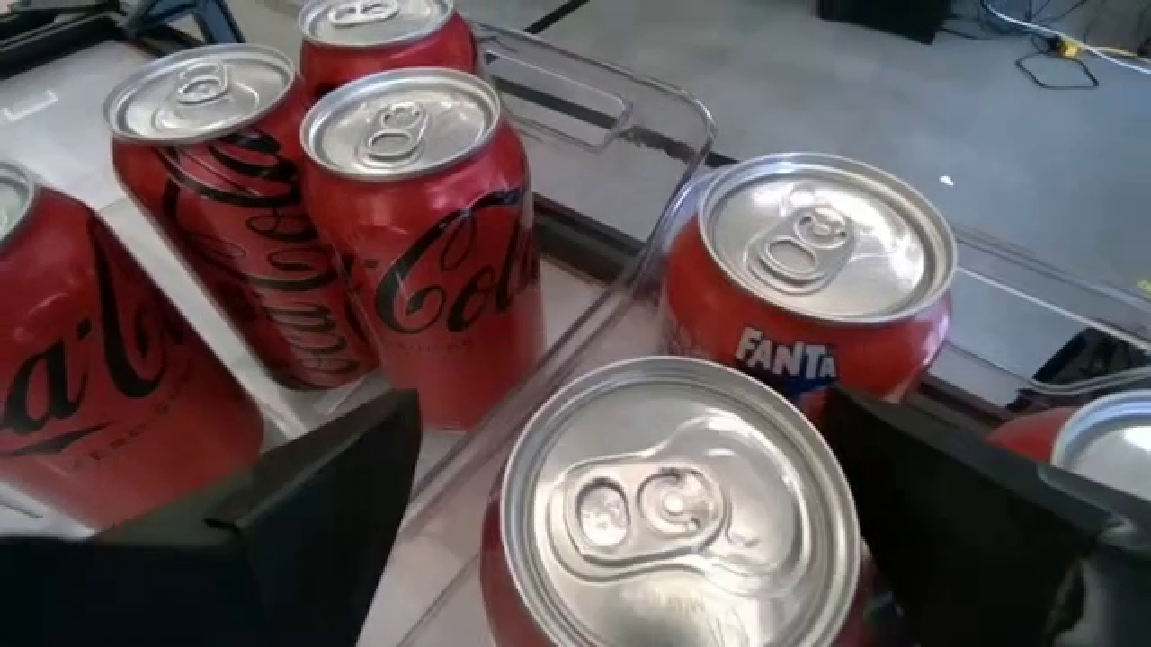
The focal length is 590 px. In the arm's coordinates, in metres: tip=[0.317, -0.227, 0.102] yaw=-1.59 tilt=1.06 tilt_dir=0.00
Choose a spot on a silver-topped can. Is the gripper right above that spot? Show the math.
Silver-topped can: pixel (675, 495)
Where the gripper would land: (628, 419)
Offset right in the picture ≈ 0.007 m
Offset up in the picture ≈ -0.015 m
Picture right, in the arm's axes = (cos(yaw), sin(yaw)) = (cos(-1.59), sin(-1.59)) = (-0.019, -1.000)
Picture up, in the arm's axes = (-sin(yaw), cos(yaw)) = (1.000, -0.019)
Move = offset right × picture right + offset up × picture up = 0.007 × (-0.019, -1.000) + (-0.015) × (1.000, -0.019) = (-0.015, -0.007) m
Goal = tip + move = (0.317, -0.227) + (-0.015, -0.007) = (0.302, -0.234) m
Distance to move = √((-0.015)² + (-0.007)²) = 0.017 m
Lined up (within 0.02 m)? 0.017 < 0.02, so yes
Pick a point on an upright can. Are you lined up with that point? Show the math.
Upright can: pixel (538, 538)
Where the gripper would land: (628, 419)
Offset right in the picture ≈ -0.016 m
Offset up in the picture ≈ -0.023 m
Picture right, in the arm's axes = (cos(yaw), sin(yaw)) = (cos(-1.59), sin(-1.59)) = (-0.019, -1.000)
Picture up, in the arm's axes = (-sin(yaw), cos(yaw)) = (1.000, -0.019)
Move = offset right × picture right + offset up × picture up = -0.016 × (-0.019, -1.000) + (-0.023) × (1.000, -0.019) = (-0.023, 0.016) m
Goal = tip + move = (0.317, -0.227) + (-0.023, 0.016) = (0.294, -0.211) m
Distance to move = √((-0.023)² + 0.016²) = 0.028 m
Lined up (within 0.02 m)? 0.028 ≥ 0.02, so no
